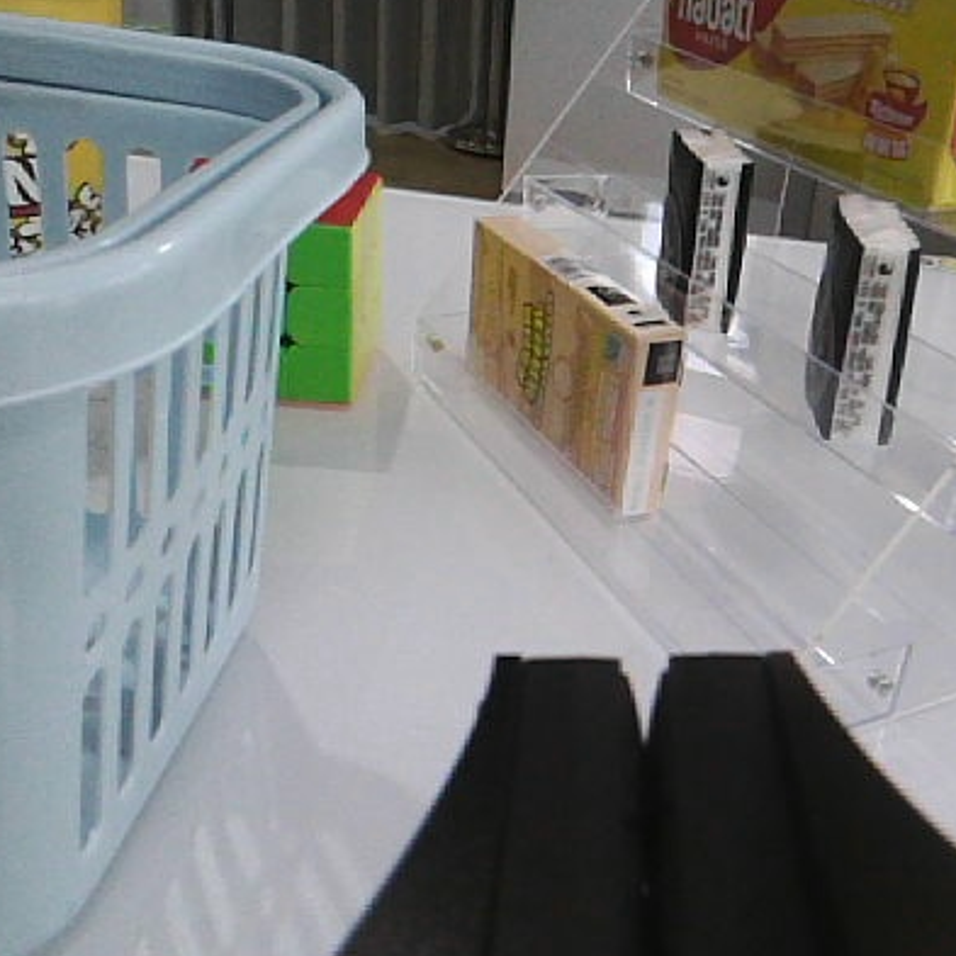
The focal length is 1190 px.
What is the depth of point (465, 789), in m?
0.092
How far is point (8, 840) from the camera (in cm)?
25.9
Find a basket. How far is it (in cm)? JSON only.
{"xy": [64, 402], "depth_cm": 20.9}
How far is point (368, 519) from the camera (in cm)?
48.5
